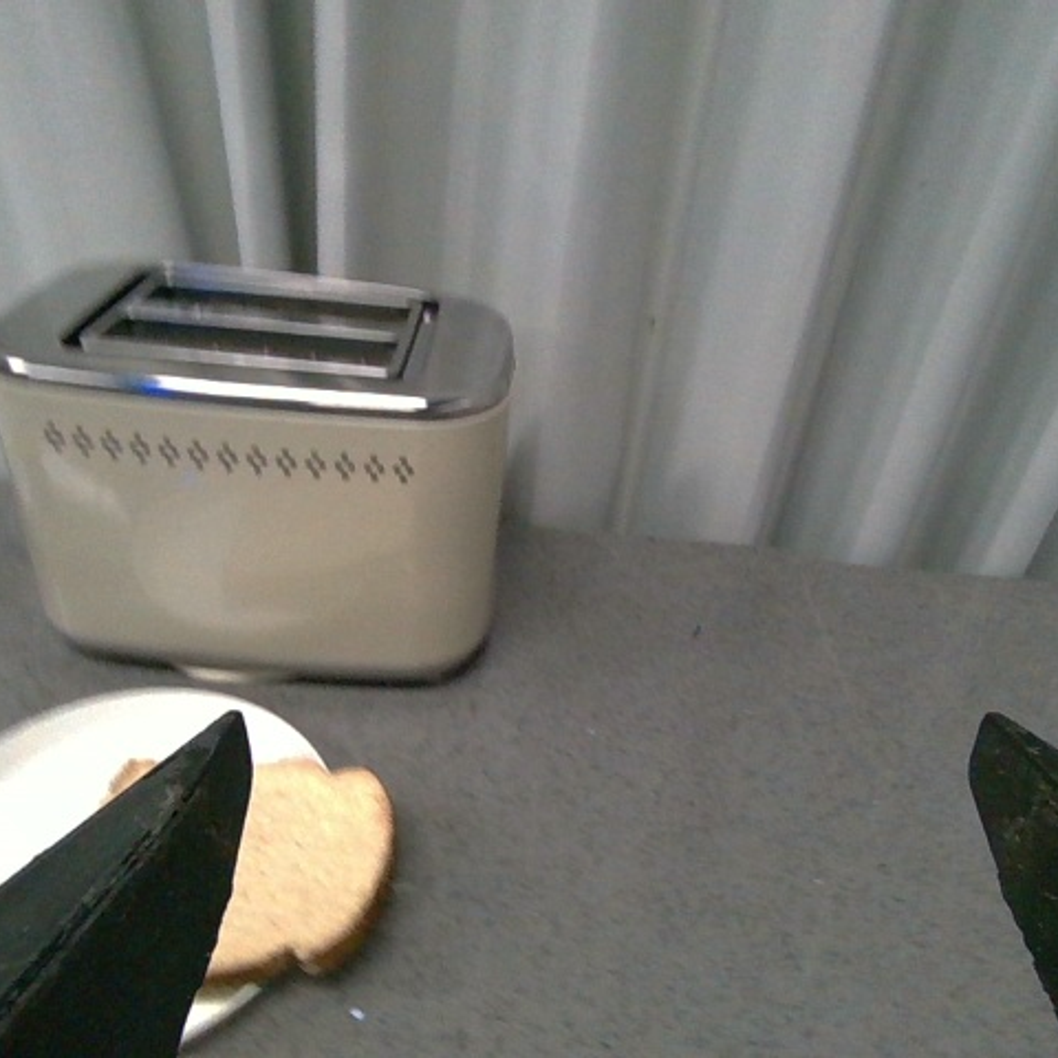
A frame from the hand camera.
In the real world, how wide is the toaster at (258, 457)? Answer in millimetres. A rough figure will do. Leave out the unit. Answer: 237
I'd like the distance from the camera to the toaster at (258, 457). Answer in millimetres. A rough figure will do. Leave out the unit. Answer: 403
